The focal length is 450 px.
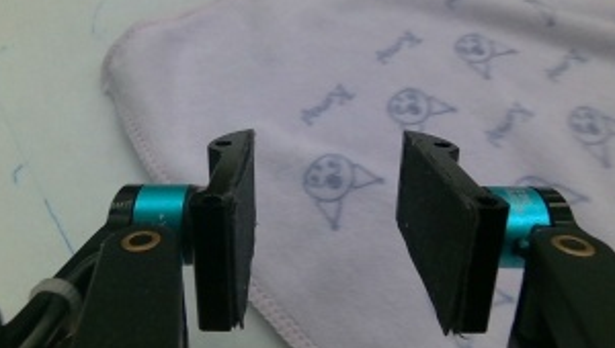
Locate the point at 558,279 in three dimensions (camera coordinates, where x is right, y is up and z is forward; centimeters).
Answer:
(3.5, -1.5, 6.5)

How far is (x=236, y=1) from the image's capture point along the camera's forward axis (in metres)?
0.219

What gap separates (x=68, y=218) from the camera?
15.6cm

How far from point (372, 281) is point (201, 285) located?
91mm

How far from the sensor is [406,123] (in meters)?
0.191

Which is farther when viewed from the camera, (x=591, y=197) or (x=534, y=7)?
(x=534, y=7)

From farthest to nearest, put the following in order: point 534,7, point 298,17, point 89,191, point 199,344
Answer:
1. point 534,7
2. point 298,17
3. point 89,191
4. point 199,344

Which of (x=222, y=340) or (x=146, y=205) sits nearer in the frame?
(x=146, y=205)

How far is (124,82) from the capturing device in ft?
0.615

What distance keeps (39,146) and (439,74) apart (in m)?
0.175

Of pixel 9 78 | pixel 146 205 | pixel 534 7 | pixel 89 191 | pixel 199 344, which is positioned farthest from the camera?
pixel 534 7

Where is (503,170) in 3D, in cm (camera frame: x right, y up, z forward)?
(7.9, 0.2, 18.4)

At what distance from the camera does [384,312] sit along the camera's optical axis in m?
0.152

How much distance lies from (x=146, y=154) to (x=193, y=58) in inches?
2.12

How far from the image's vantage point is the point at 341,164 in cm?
17.8

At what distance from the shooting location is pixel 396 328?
0.150 metres

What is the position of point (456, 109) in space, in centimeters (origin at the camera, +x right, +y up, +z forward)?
(6.5, 2.9, 19.7)

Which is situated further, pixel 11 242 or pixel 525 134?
pixel 525 134

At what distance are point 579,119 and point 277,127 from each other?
0.440 feet

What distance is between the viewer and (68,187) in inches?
6.37

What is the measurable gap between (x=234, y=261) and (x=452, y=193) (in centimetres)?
4.0

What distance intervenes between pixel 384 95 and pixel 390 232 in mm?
65

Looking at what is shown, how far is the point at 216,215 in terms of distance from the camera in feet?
0.242
